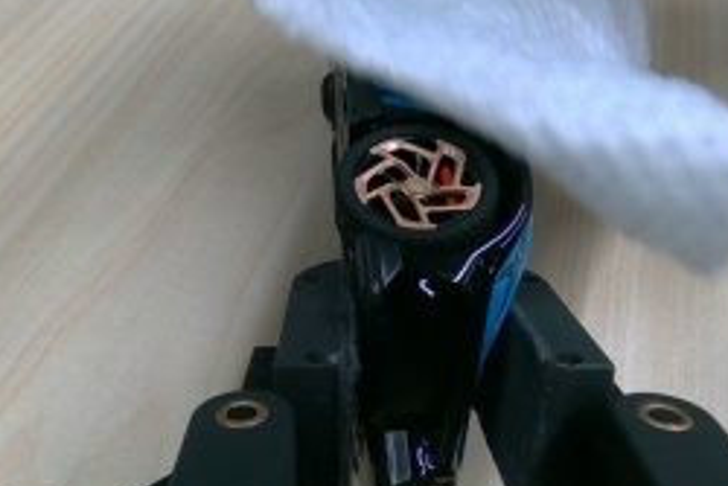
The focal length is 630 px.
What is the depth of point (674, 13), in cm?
22.6
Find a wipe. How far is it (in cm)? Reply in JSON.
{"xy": [682, 161], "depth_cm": 7.6}
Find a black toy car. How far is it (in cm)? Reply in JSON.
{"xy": [432, 190], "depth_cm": 8.0}
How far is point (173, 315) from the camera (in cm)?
14.6
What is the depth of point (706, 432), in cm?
6.7
